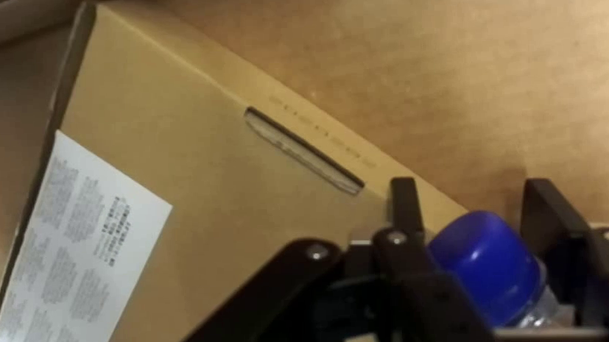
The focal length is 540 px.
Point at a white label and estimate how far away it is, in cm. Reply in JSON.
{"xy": [79, 267], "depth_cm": 20.6}
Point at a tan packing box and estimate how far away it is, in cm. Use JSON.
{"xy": [213, 251], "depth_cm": 19.0}
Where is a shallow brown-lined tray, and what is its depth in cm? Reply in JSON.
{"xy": [602, 45], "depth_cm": 16.4}
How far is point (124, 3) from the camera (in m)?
0.179
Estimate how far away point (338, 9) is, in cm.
18.1
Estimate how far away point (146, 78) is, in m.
0.174
